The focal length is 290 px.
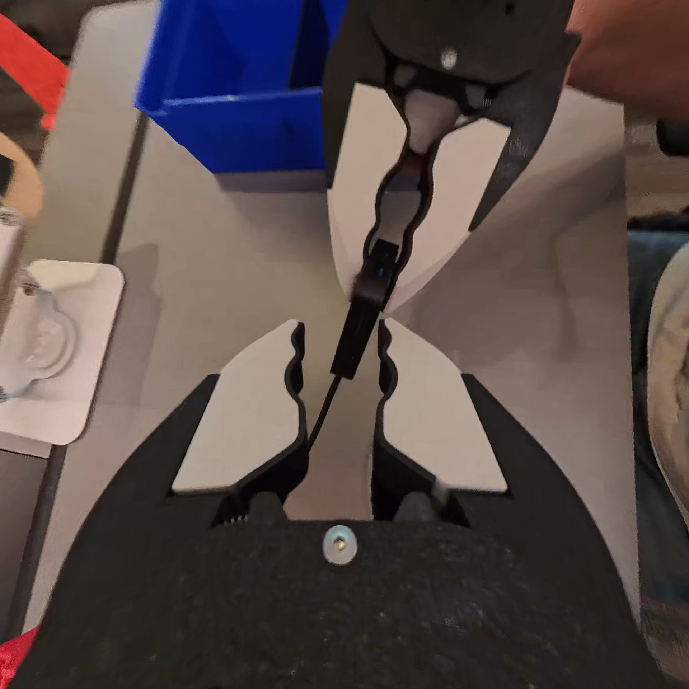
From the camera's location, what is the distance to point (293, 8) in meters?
0.342

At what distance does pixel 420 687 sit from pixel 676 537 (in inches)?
17.45

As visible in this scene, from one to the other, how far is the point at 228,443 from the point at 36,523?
18.01 inches

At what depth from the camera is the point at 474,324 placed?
285 millimetres

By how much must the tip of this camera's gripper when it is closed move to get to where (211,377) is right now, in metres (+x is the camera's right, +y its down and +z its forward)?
(-0.041, 0.020, -0.051)

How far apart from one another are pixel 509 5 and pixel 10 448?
59.2cm

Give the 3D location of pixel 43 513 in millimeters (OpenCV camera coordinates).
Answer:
(-348, 195, 334)

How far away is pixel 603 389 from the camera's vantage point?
0.838 ft

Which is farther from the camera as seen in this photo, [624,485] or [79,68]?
[79,68]

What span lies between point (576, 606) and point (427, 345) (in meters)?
0.074

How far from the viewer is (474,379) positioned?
0.091m

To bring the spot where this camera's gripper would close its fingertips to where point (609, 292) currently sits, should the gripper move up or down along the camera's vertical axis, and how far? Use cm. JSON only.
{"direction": "up", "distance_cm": 3.8}

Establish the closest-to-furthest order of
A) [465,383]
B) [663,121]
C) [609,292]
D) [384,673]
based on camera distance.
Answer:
[384,673] → [465,383] → [609,292] → [663,121]

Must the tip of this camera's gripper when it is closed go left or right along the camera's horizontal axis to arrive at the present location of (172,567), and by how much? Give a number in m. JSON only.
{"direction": "left", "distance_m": 0.026}

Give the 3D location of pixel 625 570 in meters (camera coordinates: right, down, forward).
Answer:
(0.225, 0.181, 0.231)

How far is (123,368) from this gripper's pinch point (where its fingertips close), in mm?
338

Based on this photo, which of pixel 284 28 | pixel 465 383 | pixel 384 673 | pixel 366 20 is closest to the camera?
pixel 384 673

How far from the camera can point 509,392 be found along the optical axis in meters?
0.269

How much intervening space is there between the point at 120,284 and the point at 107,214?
11.3 cm

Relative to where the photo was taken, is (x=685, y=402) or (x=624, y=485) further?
(x=685, y=402)

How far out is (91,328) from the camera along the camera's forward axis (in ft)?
1.188

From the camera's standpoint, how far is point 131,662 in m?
0.038

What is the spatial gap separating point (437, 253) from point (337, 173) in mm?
58

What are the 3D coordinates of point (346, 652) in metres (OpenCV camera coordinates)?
(0.000, 0.041, 0.038)

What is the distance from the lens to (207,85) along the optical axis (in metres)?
0.354

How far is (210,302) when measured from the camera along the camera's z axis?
34.3 centimetres

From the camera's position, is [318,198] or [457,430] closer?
[457,430]
